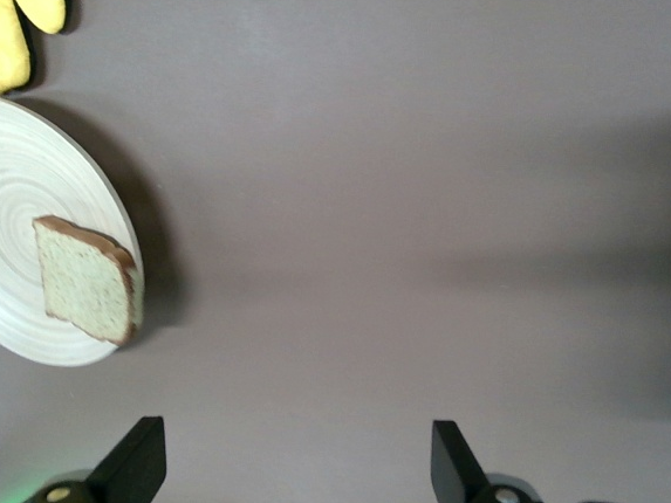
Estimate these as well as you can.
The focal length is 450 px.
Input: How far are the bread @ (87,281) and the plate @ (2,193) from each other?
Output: 14.6 cm
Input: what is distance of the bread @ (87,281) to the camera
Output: 44.8 cm
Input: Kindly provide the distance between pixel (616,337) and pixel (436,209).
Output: 19.1 cm
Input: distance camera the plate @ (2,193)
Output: 48.1 cm
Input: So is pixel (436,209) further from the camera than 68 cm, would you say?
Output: no
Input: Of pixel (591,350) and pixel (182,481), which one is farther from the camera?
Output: pixel (182,481)
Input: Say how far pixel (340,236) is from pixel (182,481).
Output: 42.8 cm
